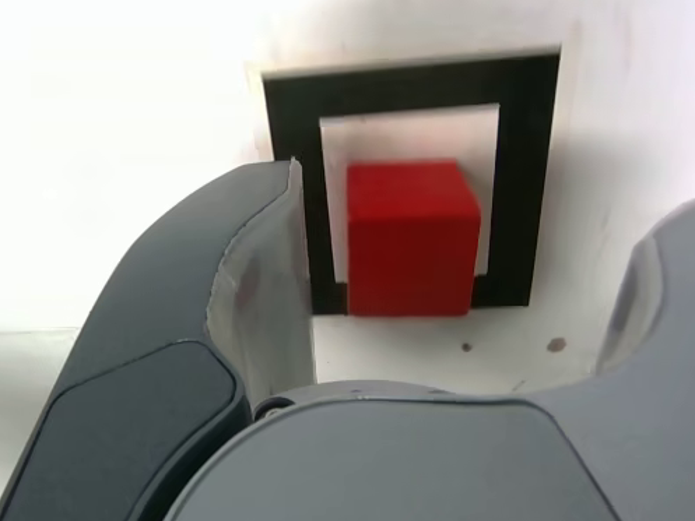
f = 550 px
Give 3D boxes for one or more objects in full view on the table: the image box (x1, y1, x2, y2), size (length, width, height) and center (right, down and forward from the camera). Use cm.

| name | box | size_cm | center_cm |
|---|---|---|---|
| red cube | [347, 161, 481, 317] | [4.1, 4.0, 3.8] | [2.0, -1.0, 19.4] |

